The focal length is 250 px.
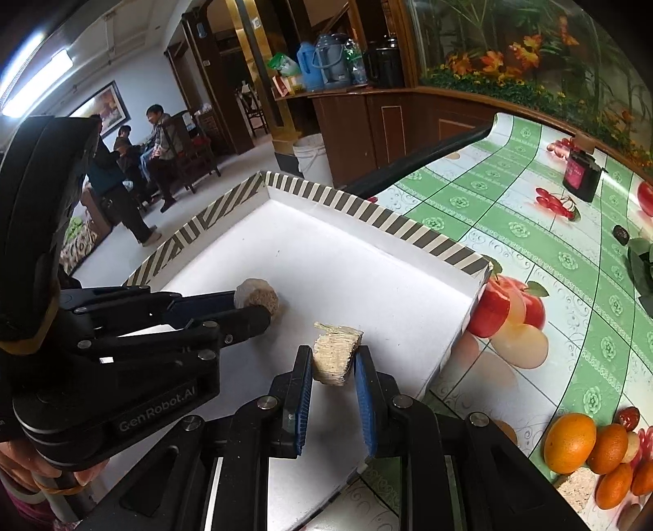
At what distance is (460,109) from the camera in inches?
31.19

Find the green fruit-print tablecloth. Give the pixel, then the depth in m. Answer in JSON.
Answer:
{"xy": [531, 229], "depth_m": 0.179}

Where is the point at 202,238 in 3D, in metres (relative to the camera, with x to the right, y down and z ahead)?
(-0.119, -0.049, 0.211)

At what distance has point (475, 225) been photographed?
196 millimetres

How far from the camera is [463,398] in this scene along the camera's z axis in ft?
0.384

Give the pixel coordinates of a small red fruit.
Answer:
[627,417]

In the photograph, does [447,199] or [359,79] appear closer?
[447,199]

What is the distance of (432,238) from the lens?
14.9 centimetres

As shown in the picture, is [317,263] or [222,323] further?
[317,263]

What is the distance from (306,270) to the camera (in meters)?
0.186

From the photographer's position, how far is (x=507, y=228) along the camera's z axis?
186 mm

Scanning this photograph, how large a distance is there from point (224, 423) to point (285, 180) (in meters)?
0.207

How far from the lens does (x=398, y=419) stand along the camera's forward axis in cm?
7.2

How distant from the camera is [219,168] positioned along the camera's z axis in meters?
2.788

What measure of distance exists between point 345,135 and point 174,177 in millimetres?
2365

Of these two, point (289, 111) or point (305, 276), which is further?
point (289, 111)

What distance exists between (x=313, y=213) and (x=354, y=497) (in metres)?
0.214

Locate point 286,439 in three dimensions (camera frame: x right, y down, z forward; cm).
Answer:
(-1.3, 4.6, 6.7)

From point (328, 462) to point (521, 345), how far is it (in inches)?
5.35
